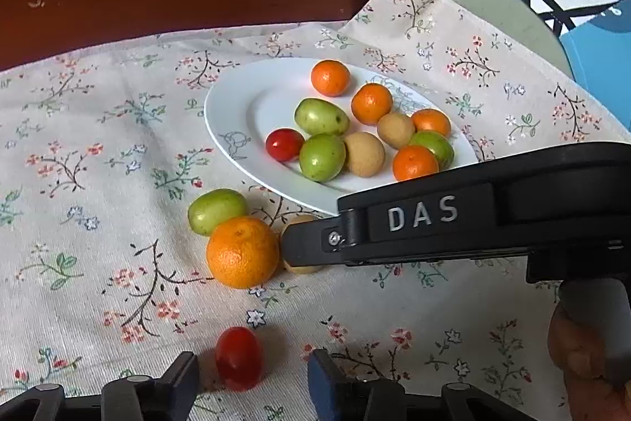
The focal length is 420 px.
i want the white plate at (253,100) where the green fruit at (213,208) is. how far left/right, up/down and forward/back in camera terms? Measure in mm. left: 20, down: 95 and back: 89
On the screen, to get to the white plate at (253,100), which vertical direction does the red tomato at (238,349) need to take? up
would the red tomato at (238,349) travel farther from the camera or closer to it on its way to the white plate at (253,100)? farther
